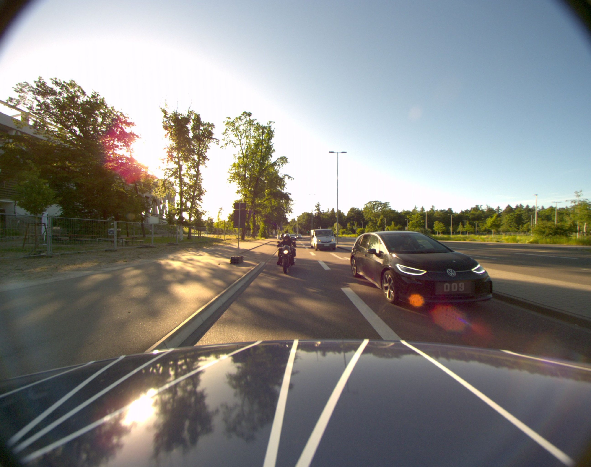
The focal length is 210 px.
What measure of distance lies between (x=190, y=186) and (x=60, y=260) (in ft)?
62.4

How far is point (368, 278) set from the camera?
5.62 m

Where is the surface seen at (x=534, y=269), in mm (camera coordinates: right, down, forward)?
(9698, 1362, 8450)

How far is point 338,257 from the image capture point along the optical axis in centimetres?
1370

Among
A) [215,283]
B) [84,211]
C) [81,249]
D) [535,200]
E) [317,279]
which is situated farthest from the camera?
[535,200]

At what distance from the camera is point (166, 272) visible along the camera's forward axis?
8104 millimetres

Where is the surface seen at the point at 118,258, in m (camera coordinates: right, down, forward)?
(-9.65, 1.24, 11.26)

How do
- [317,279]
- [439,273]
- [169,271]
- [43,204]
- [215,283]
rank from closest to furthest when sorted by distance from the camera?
[439,273]
[215,283]
[317,279]
[169,271]
[43,204]

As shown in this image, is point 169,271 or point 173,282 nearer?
point 173,282

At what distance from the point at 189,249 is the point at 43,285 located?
11.4 metres

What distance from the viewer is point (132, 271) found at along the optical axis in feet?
26.8

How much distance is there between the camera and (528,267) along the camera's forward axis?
8753 millimetres

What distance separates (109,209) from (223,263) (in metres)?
27.1

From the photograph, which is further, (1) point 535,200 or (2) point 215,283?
(1) point 535,200

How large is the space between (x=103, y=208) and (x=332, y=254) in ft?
88.8

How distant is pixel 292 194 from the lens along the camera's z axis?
47564mm

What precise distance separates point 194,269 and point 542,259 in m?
17.4

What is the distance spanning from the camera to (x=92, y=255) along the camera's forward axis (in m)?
12.4

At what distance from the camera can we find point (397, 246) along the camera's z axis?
6218 millimetres

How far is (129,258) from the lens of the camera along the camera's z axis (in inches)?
446

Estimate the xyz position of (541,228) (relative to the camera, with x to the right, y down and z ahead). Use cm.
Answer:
(2559, -81, 2169)

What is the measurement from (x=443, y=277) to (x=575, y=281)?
252 inches

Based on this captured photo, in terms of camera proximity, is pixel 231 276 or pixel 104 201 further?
pixel 104 201
